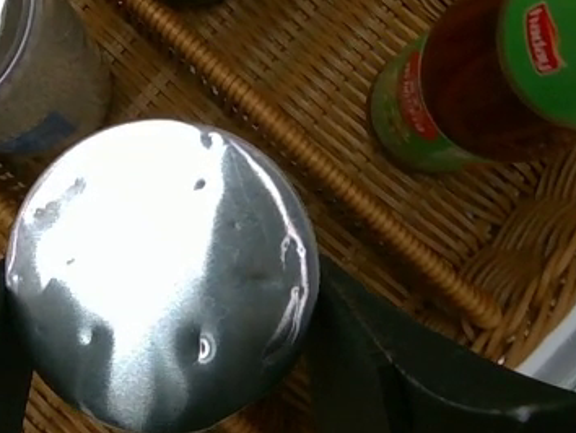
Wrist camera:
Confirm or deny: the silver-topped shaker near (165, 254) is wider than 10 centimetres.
no
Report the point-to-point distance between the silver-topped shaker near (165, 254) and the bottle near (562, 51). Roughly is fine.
9 centimetres
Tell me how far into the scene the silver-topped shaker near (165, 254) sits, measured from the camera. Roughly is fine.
11 centimetres
